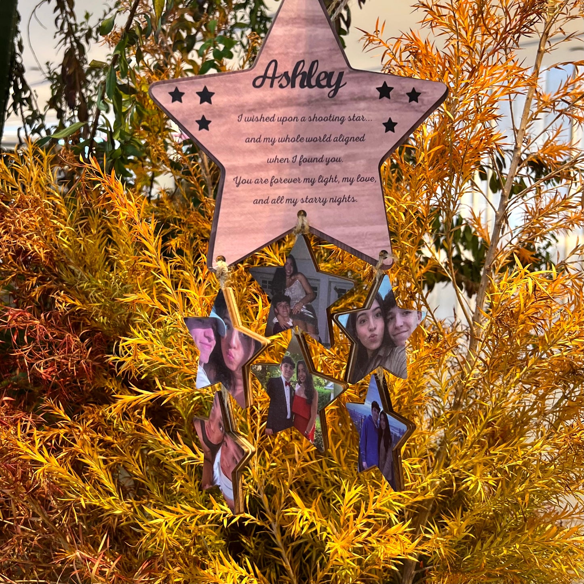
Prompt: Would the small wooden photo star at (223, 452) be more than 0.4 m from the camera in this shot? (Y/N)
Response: Y

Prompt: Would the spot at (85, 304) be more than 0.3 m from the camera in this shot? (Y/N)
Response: Y

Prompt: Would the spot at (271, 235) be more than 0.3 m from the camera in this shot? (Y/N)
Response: Y

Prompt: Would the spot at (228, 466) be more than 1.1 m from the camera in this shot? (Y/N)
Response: N

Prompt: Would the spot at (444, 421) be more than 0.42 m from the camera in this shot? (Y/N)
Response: Y

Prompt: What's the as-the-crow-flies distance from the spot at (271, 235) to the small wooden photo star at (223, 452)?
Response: Just about 147 mm.

